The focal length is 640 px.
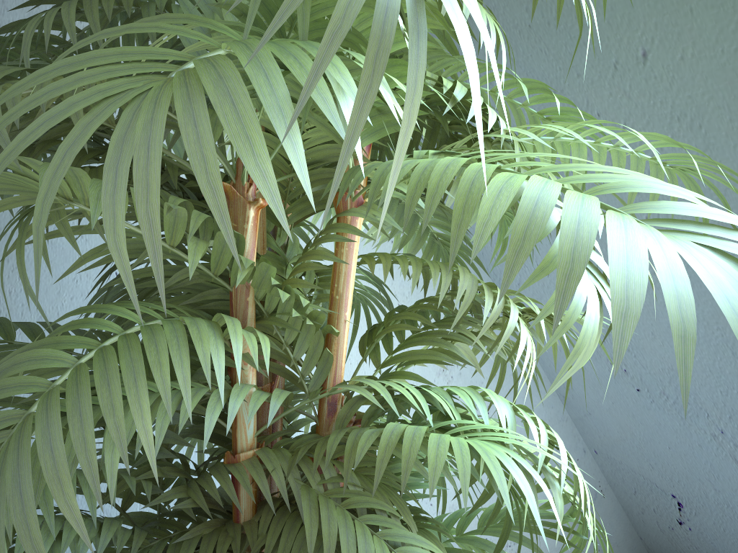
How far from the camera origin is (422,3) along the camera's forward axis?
0.24 meters

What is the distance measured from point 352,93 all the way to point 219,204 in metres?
0.10

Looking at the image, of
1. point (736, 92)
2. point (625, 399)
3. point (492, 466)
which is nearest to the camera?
point (492, 466)

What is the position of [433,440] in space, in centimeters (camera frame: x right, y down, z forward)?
(5, 13, 49)

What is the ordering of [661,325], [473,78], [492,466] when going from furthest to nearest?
[661,325], [492,466], [473,78]

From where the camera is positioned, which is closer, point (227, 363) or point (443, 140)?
point (227, 363)

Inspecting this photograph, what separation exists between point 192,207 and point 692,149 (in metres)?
0.54

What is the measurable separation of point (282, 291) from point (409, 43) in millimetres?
354

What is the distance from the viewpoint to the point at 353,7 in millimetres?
211

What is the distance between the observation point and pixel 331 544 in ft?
1.70

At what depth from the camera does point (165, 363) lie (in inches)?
17.7

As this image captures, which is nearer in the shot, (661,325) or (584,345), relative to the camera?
(584,345)

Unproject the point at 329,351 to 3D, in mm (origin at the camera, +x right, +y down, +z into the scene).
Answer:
(-37, 71, 604)

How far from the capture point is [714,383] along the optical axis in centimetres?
156

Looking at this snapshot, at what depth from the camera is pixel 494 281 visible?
209 centimetres

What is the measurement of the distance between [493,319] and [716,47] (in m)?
0.72

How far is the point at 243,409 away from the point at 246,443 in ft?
0.11

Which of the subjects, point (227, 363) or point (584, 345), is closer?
point (584, 345)

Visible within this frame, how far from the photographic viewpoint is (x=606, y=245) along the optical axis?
5.10ft

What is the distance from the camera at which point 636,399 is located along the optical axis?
187cm

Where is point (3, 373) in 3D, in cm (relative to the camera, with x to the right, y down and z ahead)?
(-25, 7, 44)

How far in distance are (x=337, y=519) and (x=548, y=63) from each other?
3.66 feet

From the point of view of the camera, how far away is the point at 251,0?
0.34 m
